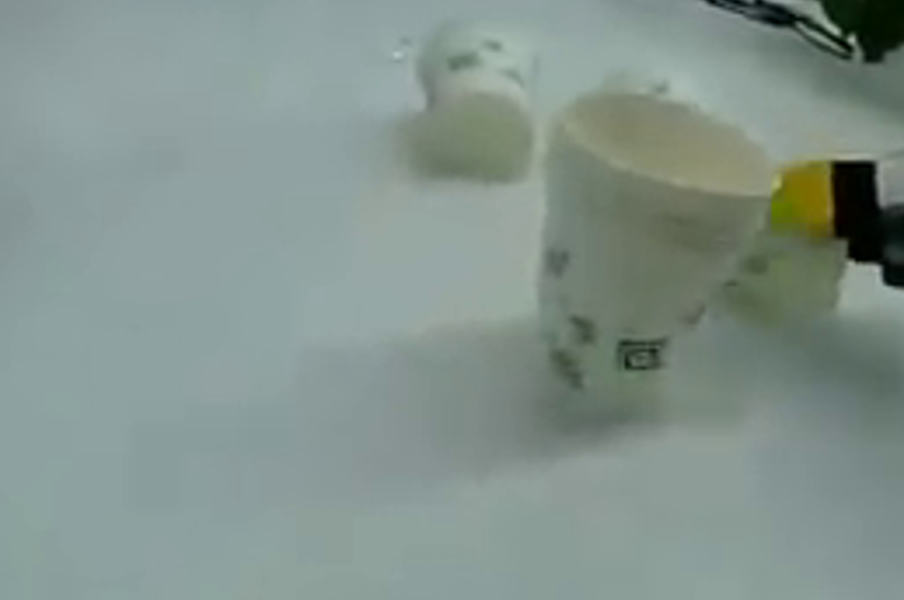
Prompt: With the gripper camera view in mind, would the cup at column 654, row 214 be wider than 4in? Return a boolean.
Response: False

Prompt: Right or left: which way would the cup at column 654, row 214 need to move to be horizontally centred in the frame?
Response: Left.

